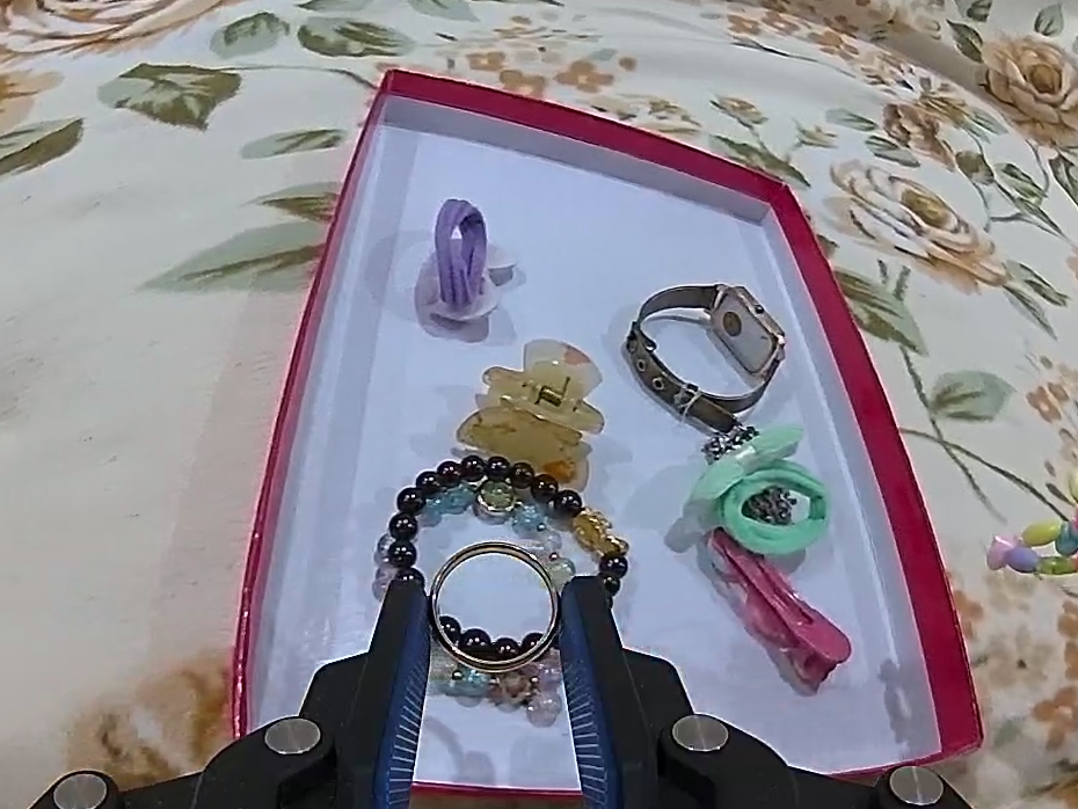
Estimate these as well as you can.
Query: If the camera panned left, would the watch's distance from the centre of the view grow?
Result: yes
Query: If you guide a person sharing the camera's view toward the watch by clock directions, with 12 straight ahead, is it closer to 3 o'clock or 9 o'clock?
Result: 3 o'clock
